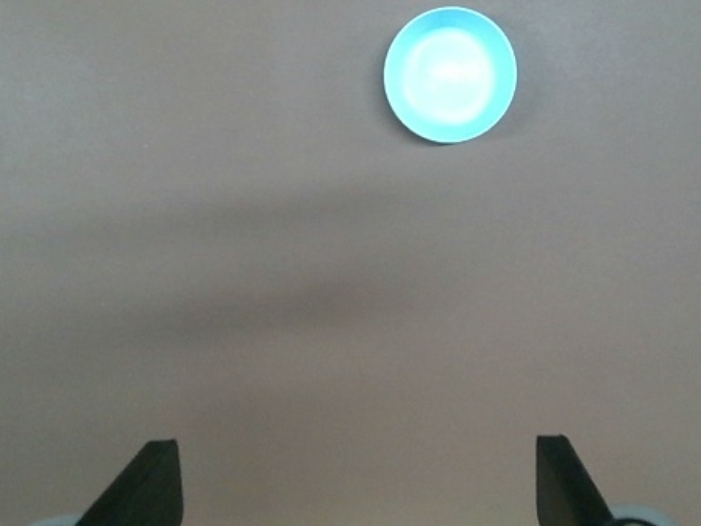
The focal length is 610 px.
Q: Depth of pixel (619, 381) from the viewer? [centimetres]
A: 62.8
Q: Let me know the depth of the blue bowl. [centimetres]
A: 56.7
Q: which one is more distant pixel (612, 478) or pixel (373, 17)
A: pixel (612, 478)
